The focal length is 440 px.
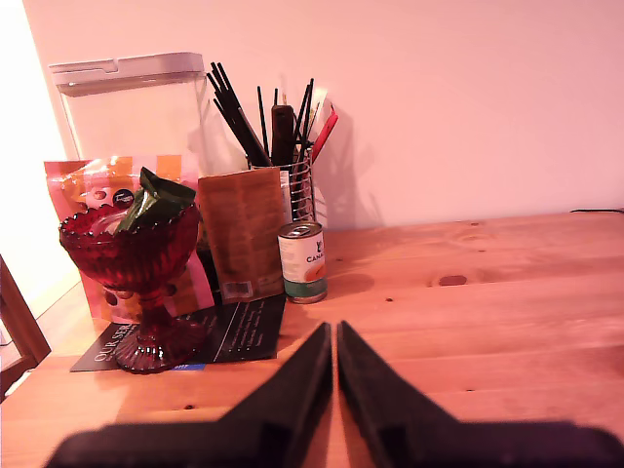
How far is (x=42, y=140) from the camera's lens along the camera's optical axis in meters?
0.721

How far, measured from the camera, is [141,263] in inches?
15.11

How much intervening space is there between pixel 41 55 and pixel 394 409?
0.805 meters

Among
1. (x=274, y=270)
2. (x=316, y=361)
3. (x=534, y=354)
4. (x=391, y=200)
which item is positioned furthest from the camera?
(x=391, y=200)

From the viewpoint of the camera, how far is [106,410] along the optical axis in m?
0.390

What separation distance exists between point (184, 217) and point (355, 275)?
288 millimetres

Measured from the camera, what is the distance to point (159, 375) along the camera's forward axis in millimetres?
431

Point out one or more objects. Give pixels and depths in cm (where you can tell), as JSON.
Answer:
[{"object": "red glass goblet", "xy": [141, 283]}, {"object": "small tin can", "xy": [302, 260], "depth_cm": 50.5}]

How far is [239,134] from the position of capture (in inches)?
21.82

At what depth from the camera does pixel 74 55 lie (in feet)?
2.211

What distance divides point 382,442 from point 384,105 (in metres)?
0.669

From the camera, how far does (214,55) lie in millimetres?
667

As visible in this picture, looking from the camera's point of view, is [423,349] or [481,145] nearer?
[423,349]

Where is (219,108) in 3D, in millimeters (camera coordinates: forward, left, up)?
(546, 127, 166)

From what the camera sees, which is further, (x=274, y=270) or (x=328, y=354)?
(x=274, y=270)

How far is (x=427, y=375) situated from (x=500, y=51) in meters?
0.504

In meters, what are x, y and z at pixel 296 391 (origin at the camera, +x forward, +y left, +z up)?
(0.090, 0.005, -0.030)

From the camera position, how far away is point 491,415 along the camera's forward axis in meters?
0.340
